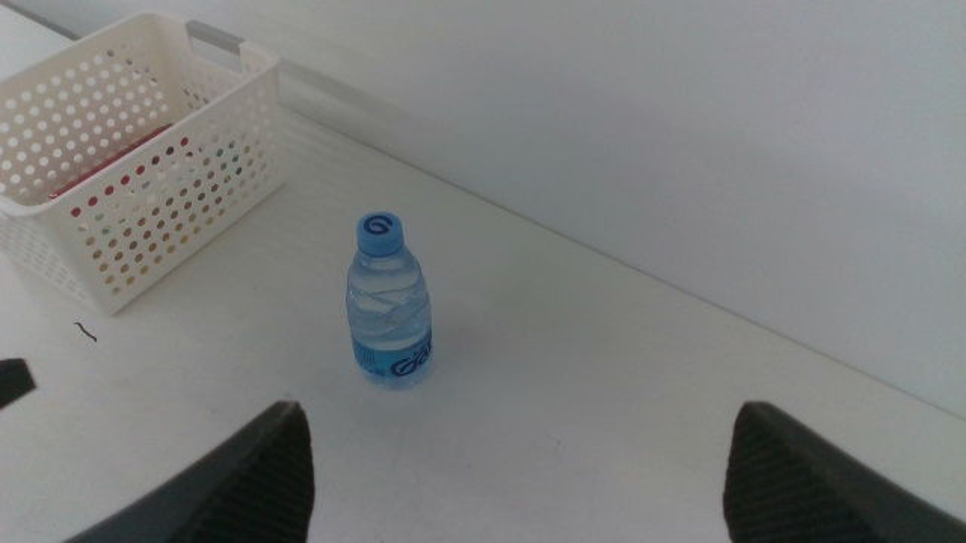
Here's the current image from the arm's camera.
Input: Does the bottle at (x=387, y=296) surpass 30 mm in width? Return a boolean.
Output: True
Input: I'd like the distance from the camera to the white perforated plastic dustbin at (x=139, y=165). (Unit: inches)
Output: 21.4 in
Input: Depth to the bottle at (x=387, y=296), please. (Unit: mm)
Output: 488 mm
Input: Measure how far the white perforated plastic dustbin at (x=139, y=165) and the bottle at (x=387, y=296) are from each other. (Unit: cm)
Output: 23.3 cm
